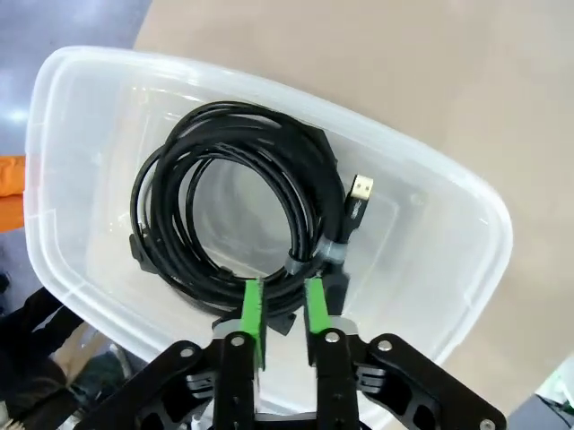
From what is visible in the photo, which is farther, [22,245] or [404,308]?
[22,245]

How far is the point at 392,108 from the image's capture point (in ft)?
0.786

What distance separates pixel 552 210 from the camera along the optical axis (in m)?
0.229

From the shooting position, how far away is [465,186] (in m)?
0.144

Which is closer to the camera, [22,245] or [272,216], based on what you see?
[272,216]

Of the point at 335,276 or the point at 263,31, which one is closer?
the point at 335,276

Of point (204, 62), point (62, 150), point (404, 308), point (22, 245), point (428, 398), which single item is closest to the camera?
point (428, 398)

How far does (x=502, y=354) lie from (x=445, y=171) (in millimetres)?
276

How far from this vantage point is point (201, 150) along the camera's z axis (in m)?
0.226

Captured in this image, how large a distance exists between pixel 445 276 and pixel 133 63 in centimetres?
29.9

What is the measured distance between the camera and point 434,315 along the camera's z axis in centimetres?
28.6

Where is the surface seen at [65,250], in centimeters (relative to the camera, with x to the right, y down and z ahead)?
(-21.0, 2.8, 25.8)

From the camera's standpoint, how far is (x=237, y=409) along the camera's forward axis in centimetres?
7.5

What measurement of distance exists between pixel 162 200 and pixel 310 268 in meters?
0.126

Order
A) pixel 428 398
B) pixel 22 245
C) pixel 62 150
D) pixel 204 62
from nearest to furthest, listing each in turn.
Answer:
pixel 428 398, pixel 62 150, pixel 204 62, pixel 22 245

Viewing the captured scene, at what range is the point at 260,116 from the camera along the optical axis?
0.211 meters

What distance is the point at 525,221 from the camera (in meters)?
0.239

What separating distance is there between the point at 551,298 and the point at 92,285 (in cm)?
45.7

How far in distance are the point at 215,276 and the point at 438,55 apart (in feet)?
0.853

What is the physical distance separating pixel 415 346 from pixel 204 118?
0.958 feet

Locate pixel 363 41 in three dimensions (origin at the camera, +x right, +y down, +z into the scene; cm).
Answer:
(6.2, -14.3, 22.7)

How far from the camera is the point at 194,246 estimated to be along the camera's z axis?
0.928ft

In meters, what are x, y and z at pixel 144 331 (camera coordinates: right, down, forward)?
(-0.117, 0.091, 0.241)
